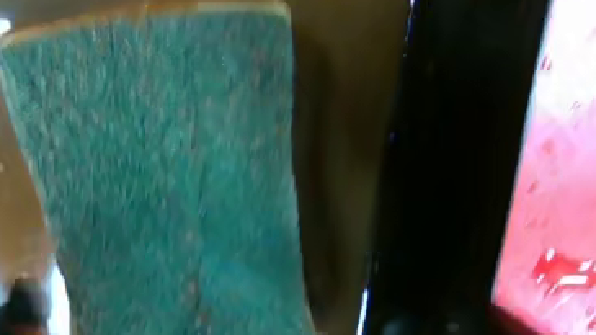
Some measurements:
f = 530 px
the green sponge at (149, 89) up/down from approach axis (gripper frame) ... up 1.5 inches
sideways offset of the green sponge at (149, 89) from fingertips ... left 0.7 inches
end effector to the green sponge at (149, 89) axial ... 0.7 inches
